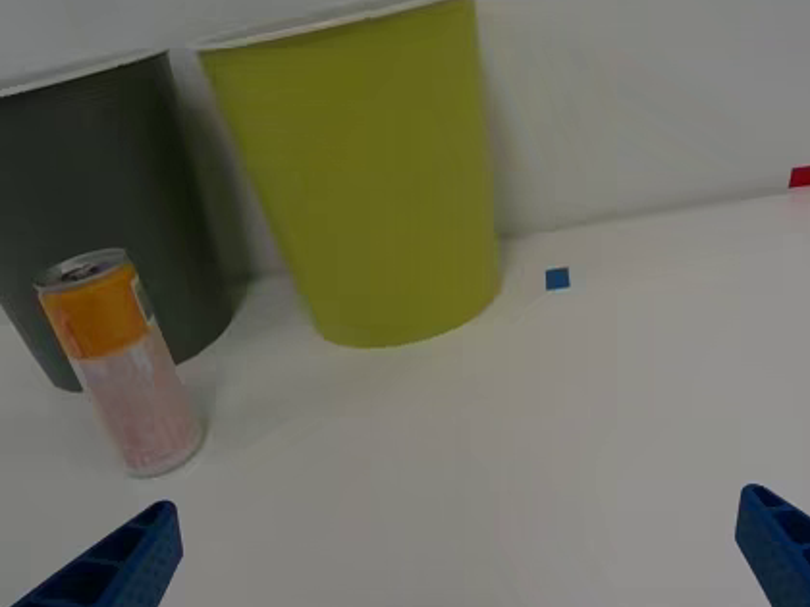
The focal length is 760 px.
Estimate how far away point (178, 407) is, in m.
0.465
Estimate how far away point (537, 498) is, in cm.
38.2
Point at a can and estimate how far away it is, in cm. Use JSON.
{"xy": [101, 315], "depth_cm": 41.7}
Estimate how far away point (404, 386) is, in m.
0.504
